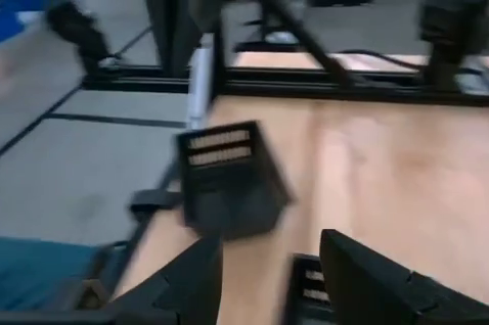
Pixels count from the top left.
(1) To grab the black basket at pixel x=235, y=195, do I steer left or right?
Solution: Pretty sure it's left.
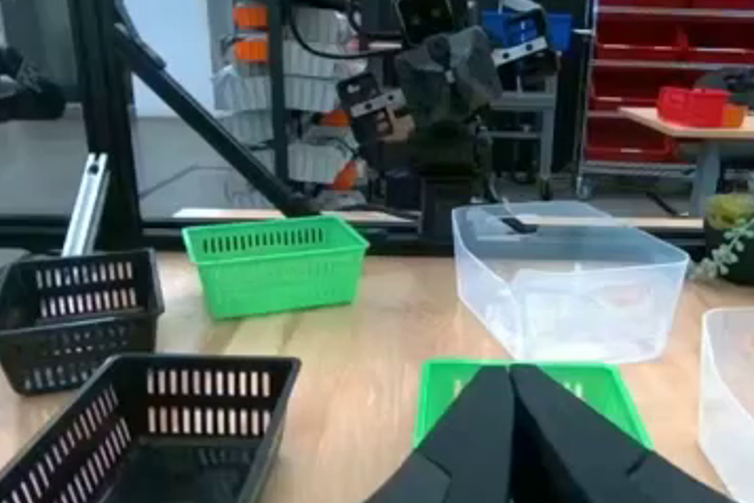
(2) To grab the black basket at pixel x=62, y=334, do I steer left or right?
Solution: Pretty sure it's left.
